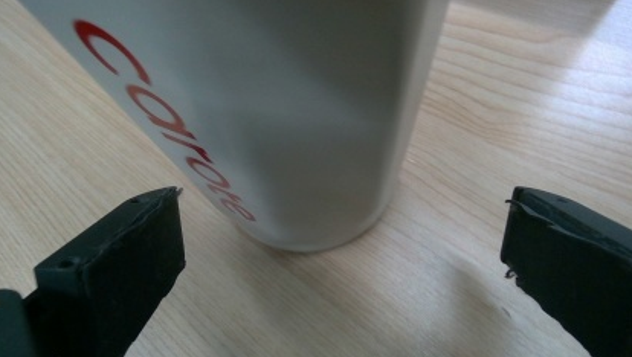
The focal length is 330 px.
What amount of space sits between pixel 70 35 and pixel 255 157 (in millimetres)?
35

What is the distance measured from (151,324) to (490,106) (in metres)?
0.16

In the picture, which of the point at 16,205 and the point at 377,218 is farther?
the point at 16,205

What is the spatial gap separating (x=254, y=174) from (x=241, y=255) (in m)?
0.06

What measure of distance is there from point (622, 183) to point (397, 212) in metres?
0.08

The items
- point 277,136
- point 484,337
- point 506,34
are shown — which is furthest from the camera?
point 506,34

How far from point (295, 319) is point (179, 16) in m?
0.10

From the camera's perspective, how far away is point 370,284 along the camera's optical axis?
0.11m

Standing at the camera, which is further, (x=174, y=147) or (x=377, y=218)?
(x=377, y=218)

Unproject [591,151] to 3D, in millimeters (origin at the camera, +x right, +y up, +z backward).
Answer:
(109, 11, -131)

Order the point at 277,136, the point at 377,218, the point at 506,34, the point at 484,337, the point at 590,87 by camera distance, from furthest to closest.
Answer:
1. the point at 506,34
2. the point at 590,87
3. the point at 377,218
4. the point at 484,337
5. the point at 277,136

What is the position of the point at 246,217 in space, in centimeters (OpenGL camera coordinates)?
(-2.1, -1.2, -9.9)

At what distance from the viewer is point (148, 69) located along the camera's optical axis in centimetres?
5.0

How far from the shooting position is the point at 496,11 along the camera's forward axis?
184 mm

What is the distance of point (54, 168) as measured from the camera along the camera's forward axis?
0.523ft

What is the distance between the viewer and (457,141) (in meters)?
0.14

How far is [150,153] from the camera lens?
0.518ft

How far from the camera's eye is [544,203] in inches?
2.96

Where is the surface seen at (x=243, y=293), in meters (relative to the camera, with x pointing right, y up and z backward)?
(-0.026, -0.041, -0.117)

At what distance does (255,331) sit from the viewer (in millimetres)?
109

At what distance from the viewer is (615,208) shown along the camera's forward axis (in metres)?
0.12

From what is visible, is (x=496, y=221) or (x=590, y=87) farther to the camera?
(x=590, y=87)

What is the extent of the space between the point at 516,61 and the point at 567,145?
52 millimetres
